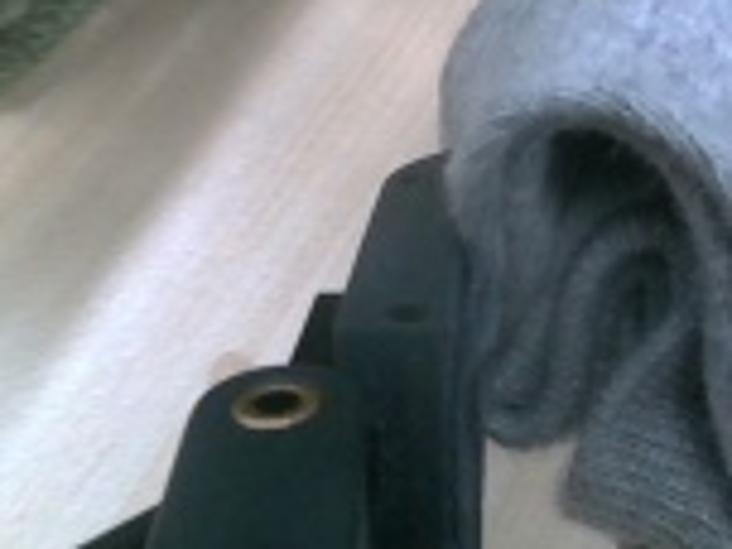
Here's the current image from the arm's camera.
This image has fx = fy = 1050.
- Tell me which of the spot at x=286, y=93 and the spot at x=89, y=387 is more distant from the lens.
= spot at x=286, y=93
- In three-dimensional space, how far apart are the spot at x=89, y=387 and the spot at x=633, y=223, in cm? Digits only.
= 9.2
- Of the spot at x=238, y=305 and the spot at x=426, y=315, is the latter farther from the camera?
= no
- Report the point-to-point distance between the spot at x=609, y=113 and the spot at x=426, y=315. Measure in cm. Digits only.
= 2.0
- Does the spot at x=633, y=223 lie beyond 10 cm of the camera?
= no
- Give me the depth of the spot at x=512, y=291. Measure in cm. Digits only.
= 8.5
- Can you tell how far the spot at x=609, y=113 is from the camera, in cm? Digits only.
= 7.1
